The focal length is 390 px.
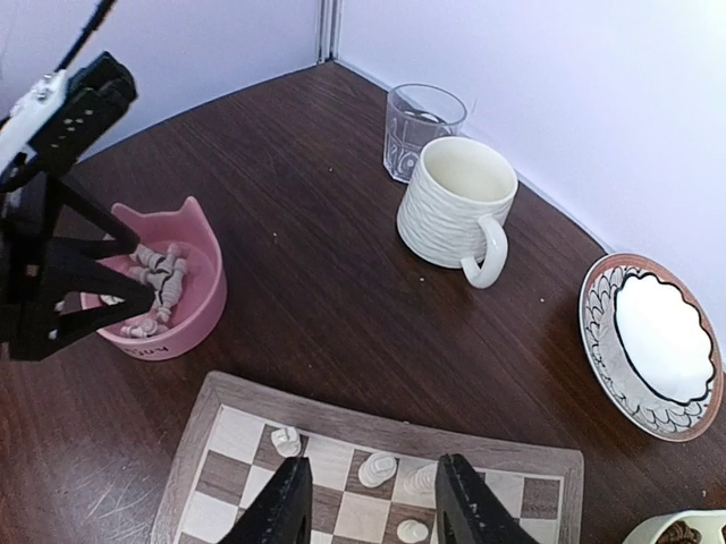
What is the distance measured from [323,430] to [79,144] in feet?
0.707

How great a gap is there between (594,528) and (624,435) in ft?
0.300

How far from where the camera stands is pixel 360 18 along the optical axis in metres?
0.540

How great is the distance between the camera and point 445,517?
81 mm

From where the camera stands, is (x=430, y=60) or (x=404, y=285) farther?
(x=430, y=60)

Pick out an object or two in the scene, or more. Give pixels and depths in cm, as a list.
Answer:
- scalloped plate [664,346]: 30.9 cm

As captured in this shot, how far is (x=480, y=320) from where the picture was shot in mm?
331

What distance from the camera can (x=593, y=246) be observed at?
407 millimetres

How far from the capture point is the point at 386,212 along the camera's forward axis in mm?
393

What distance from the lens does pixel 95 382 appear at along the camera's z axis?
0.823 feet

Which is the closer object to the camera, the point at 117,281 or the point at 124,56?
the point at 117,281

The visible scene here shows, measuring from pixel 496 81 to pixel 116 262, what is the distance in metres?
0.473

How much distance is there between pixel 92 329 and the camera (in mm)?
171

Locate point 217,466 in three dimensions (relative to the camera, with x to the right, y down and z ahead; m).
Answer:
(-0.098, 0.127, 0.213)

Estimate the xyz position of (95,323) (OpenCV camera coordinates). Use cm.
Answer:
(-14.8, 3.0, 17.1)

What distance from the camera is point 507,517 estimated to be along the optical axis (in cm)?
6.2

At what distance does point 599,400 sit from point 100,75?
41.3cm

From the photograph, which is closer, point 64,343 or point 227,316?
point 64,343
